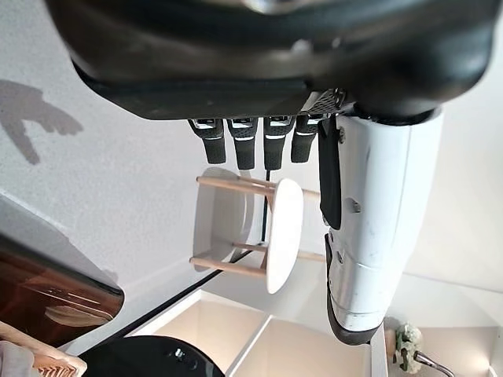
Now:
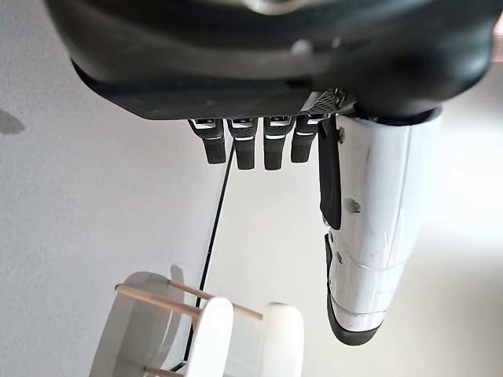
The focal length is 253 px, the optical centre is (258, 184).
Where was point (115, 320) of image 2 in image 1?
[202, 206]
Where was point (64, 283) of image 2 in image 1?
[156, 174]
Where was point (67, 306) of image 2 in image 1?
[164, 193]
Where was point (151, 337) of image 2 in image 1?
[233, 221]
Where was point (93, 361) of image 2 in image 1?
[193, 236]
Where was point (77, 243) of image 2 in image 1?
[156, 139]
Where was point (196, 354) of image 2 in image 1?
[276, 224]
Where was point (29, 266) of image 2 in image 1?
[125, 159]
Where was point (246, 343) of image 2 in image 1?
[315, 224]
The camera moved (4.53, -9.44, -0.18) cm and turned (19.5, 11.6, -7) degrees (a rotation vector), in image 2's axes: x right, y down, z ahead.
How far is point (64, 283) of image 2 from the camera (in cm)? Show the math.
In image 1: (156, 174)
Lens distortion: small
With the camera's turn undone = (156, 174) rotated by (-19.5, -11.6, 7) degrees = (81, 248)
Parallax in y = 248 - 283 = -35 px
Pixels from centre = 248 - 184 = 64 px
Depth = (focal length * move down - pixels from centre * move ahead) / parallax = (253 * (-9.44) - 64 * (-0.18)) / (-35) = (-2388.32 - (-11.52)) / (-35) = -2376.8 / (-35) = 67.9 cm
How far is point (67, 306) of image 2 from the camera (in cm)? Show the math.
In image 1: (164, 193)
Lens distortion: small
With the camera's turn undone = (164, 193) rotated by (-19.5, -11.6, 7) degrees = (84, 272)
Parallax in y = 272 - 306 = -34 px
Pixels from centre = 272 - 184 = 88 px
Depth = (focal length * move down - pixels from centre * move ahead) / parallax = (253 * (-9.44) - 88 * (-0.18)) / (-34) = (-2388.32 - (-15.84)) / (-34) = -2372.48 / (-34) = 69.8 cm
